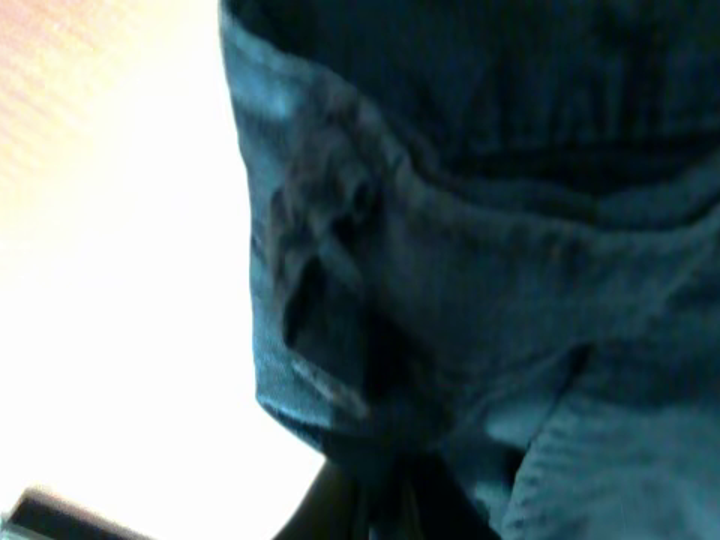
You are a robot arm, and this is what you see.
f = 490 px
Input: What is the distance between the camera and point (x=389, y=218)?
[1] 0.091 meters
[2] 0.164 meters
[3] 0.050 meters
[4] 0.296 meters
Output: 1
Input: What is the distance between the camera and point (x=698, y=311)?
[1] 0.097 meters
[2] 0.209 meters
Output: 1
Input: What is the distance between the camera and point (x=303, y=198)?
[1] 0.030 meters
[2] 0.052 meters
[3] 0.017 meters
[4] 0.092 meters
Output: 4
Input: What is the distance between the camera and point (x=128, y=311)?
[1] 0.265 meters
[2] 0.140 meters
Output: 2
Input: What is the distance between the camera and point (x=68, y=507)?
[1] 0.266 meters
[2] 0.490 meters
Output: 1
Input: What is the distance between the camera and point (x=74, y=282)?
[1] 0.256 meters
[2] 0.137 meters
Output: 2
